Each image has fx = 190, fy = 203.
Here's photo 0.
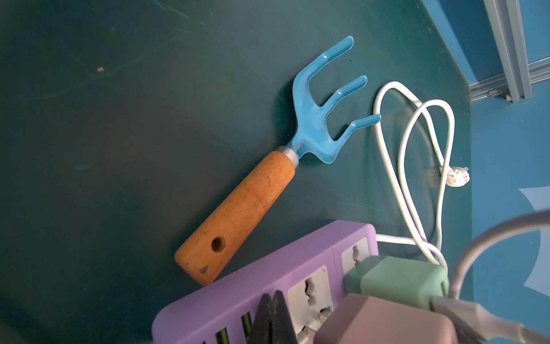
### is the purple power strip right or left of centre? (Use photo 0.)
left

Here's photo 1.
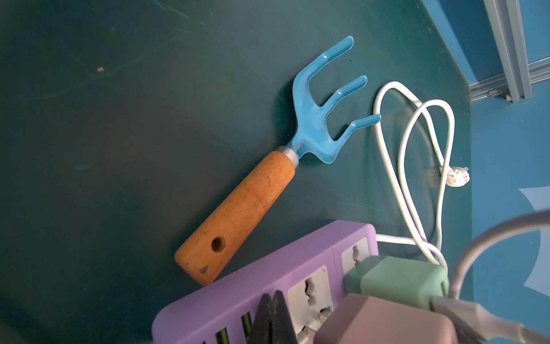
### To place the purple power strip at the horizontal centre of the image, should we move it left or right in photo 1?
right

